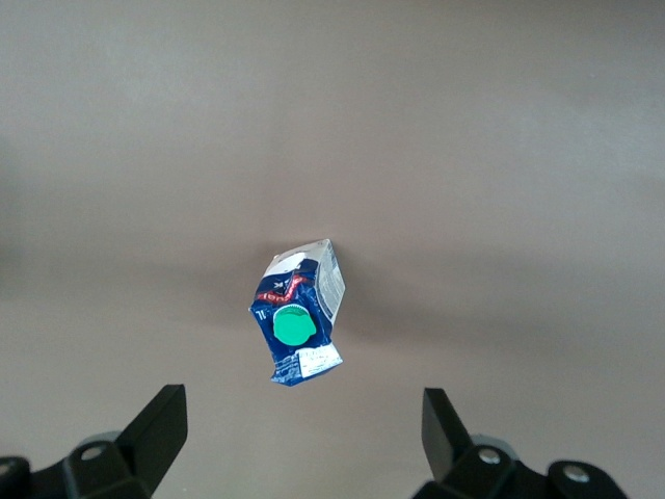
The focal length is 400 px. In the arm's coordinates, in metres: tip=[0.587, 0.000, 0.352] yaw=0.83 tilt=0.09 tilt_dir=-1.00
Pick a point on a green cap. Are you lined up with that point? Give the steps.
Green cap: at (294, 326)
Spot straight below the gripper: (329, 245)
Error right in the image ≈ -0.024 m
Error up in the image ≈ -0.033 m
Image right, in the arm's axes = (cos(yaw), sin(yaw)) = (cos(0.83), sin(0.83)) = (0.675, 0.738)
Image up, in the arm's axes = (-sin(yaw), cos(yaw)) = (-0.738, 0.675)
Move = error right * image right + error up * image up = -0.024 * (0.675, 0.738) + (-0.033) * (-0.738, 0.675) = (0.008, -0.040) m
Goal = tip + move = (0.587, 0.000) + (0.008, -0.040) = (0.595, -0.040) m
Length of the move = sqrt(0.008^2 + (-0.040)^2) = 0.041 m
Lined up (within 0.02 m)? 0.041 >= 0.02, so no
